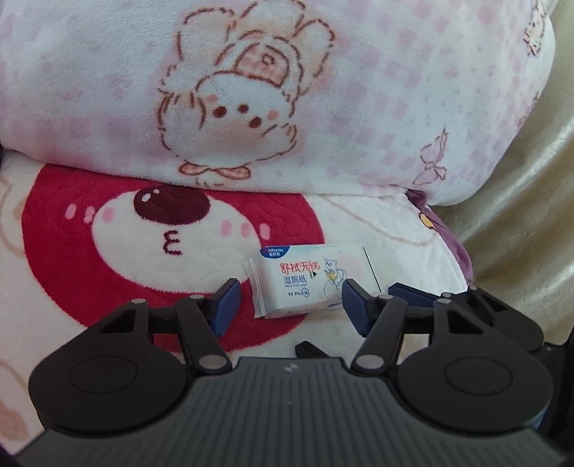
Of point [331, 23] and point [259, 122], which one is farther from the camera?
point [259, 122]
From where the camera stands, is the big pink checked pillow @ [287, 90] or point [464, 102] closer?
big pink checked pillow @ [287, 90]
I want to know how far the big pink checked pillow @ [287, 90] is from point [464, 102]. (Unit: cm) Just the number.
18.9
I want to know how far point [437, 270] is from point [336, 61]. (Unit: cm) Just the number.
22.0
